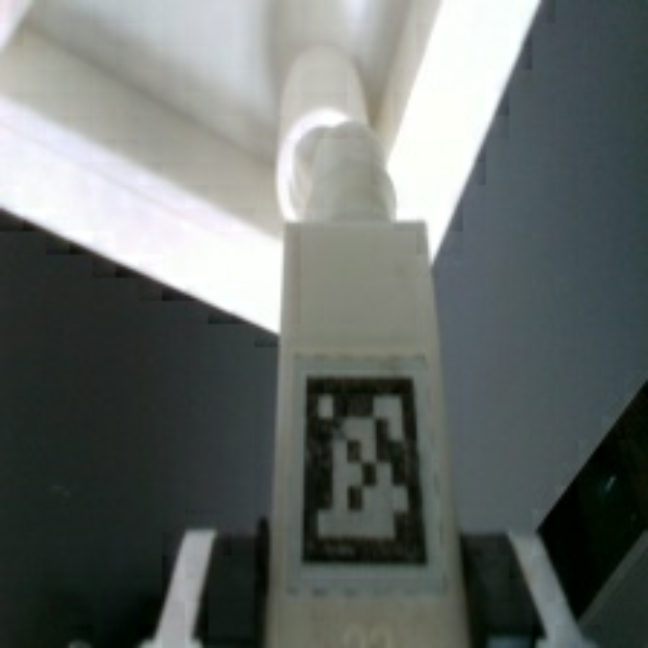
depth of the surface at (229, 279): 17.3cm
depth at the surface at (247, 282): 17.4cm
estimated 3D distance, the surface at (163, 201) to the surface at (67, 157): 3.1cm
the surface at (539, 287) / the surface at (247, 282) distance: 13.5cm
